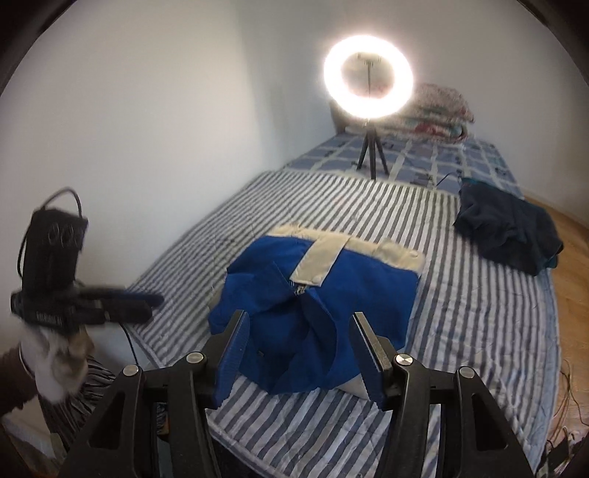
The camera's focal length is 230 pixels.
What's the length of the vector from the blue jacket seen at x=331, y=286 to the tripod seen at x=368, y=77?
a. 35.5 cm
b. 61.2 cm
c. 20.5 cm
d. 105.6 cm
b.
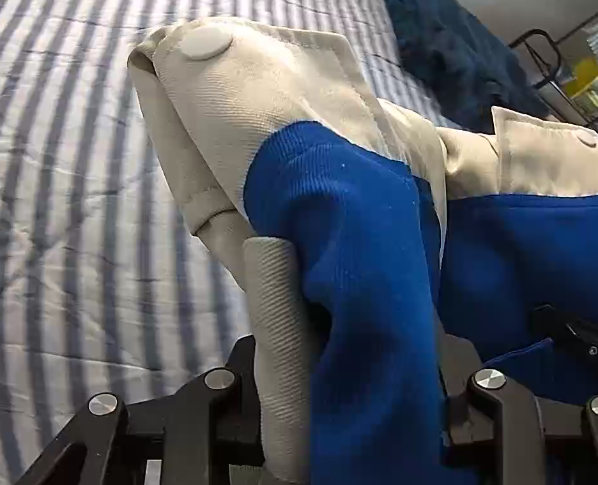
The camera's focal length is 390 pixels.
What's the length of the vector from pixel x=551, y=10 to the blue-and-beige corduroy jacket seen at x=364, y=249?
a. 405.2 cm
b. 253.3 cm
b.
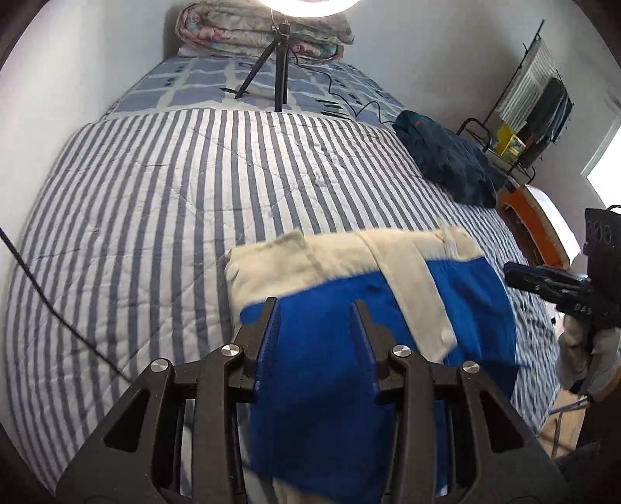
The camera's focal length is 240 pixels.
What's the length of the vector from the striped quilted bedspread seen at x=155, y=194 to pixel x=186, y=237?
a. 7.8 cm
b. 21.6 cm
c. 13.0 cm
a.
